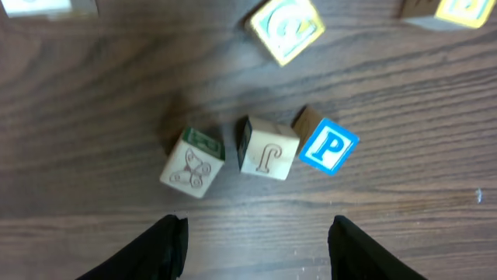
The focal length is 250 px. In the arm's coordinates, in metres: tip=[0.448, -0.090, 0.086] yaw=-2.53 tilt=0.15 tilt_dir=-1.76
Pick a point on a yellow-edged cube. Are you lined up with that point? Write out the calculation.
Yellow-edged cube: at (286, 28)
Going straight down, the gripper lands at: (235, 151)
Error right in the picture ~ 0.026 m
Error up in the picture ~ 0.075 m
Picture right, in the arm's axes = (cos(yaw), sin(yaw)) = (cos(-2.53), sin(-2.53)) = (-0.819, -0.574)
Picture up, in the arm's axes = (-sin(yaw), cos(yaw)) = (0.574, -0.819)
Move = error right * picture right + error up * picture up = 0.026 * (-0.819, -0.574) + 0.075 * (0.574, -0.819) = (0.022, -0.076) m
Goal = tip + move = (0.448, -0.090) + (0.022, -0.076) = (0.470, -0.166) m
Length of the move = sqrt(0.022**2 + (-0.076)**2) = 0.079 m
Lined up (within 0.02 m)? 0.079 >= 0.02, so no
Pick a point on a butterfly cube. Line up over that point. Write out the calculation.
Butterfly cube: at (192, 162)
Going straight down, the gripper lands at: (235, 151)
Error right in the picture ~ -0.026 m
Error up in the picture ~ 0.001 m
Picture right, in the arm's axes = (cos(yaw), sin(yaw)) = (cos(-2.53), sin(-2.53)) = (-0.819, -0.574)
Picture up, in the arm's axes = (-sin(yaw), cos(yaw)) = (0.574, -0.819)
Move = error right * picture right + error up * picture up = -0.026 * (-0.819, -0.574) + 0.001 * (0.574, -0.819) = (0.022, 0.014) m
Goal = tip + move = (0.448, -0.090) + (0.022, 0.014) = (0.470, -0.076) m
Length of the move = sqrt(0.022**2 + 0.014**2) = 0.026 m
Lined up already (within 0.02 m)? 0.026 >= 0.02, so no
